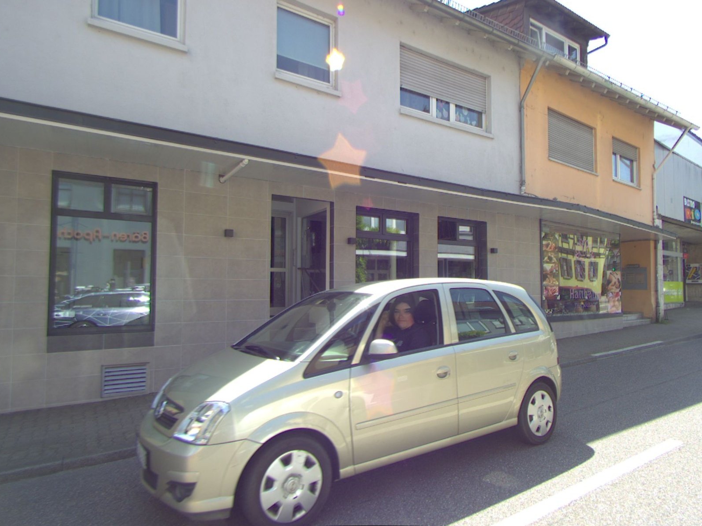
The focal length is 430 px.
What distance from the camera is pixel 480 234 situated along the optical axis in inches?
370

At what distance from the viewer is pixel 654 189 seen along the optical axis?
1479cm

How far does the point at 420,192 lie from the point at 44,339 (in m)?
6.30

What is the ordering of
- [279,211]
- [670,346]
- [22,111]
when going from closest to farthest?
[22,111] < [279,211] < [670,346]

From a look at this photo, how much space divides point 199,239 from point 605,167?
39.1ft

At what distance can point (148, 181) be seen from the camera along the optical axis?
624 centimetres

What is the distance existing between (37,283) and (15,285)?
211 mm

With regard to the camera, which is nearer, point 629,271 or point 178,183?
point 178,183

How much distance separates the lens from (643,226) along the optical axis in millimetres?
11913

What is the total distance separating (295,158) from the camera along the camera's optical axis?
5.88m

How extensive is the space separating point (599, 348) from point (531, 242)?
8.95ft

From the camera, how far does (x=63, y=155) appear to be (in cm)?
567

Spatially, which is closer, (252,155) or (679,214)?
(252,155)

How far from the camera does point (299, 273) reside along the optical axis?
8911 millimetres

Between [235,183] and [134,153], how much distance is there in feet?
4.51

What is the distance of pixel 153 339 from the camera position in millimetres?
6068

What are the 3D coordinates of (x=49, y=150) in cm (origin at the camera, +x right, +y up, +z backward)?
(-372, 134, -559)

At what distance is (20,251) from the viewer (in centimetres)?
542

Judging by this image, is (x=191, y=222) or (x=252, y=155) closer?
(x=252, y=155)

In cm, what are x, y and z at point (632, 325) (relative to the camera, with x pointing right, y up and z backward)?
(831, -179, -1228)

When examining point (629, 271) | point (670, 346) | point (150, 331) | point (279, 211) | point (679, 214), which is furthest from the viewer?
point (679, 214)

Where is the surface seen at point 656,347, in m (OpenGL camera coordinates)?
(7.16, -1.91, -9.73)

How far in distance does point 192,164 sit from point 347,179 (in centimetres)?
251
